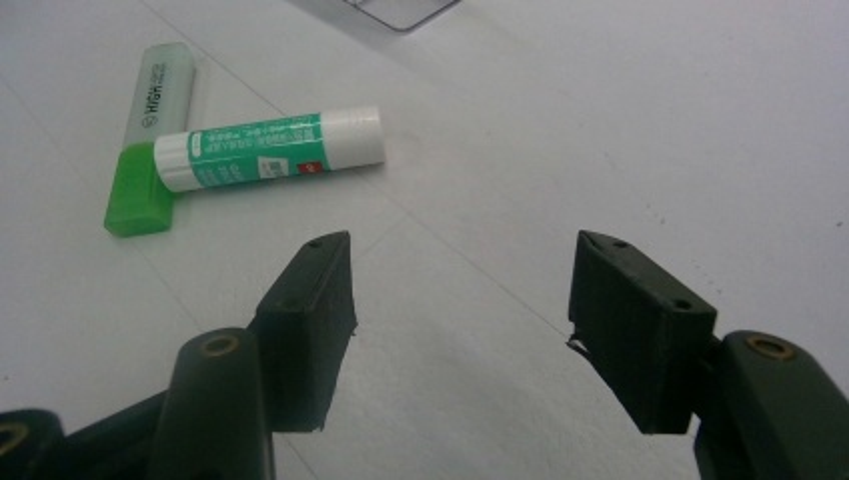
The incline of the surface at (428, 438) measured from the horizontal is 0°.
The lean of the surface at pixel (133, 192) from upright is 85°.
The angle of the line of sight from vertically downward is 31°.
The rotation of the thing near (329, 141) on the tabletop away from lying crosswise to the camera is 10°.
